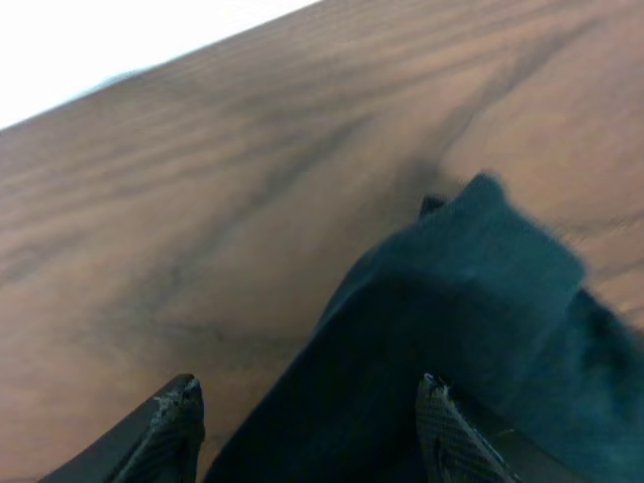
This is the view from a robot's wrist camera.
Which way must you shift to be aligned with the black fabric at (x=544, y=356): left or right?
right
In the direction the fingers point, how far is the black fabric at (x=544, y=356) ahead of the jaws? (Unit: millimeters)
approximately 17 millimeters
